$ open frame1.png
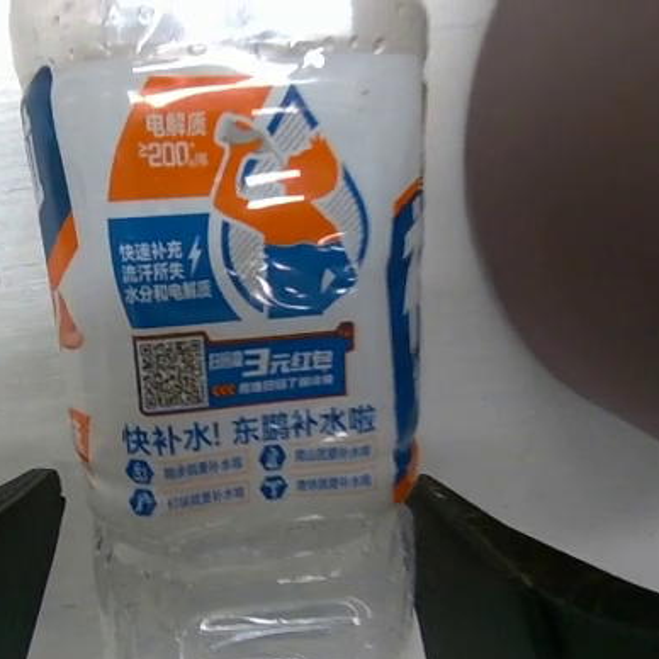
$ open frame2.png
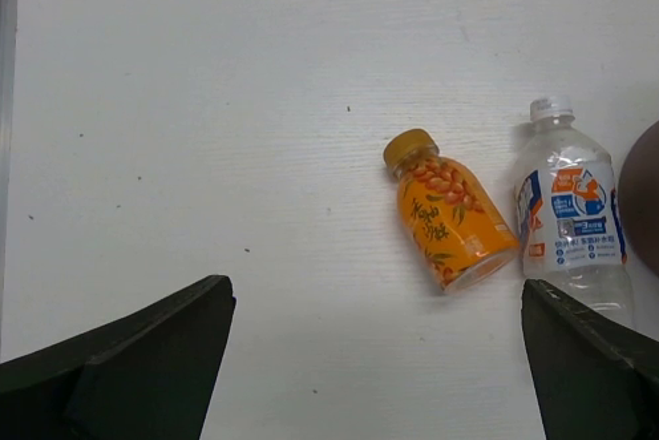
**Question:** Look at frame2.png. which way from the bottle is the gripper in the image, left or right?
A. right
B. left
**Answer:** B. left

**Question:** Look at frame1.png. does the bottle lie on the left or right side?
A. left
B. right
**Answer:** A. left

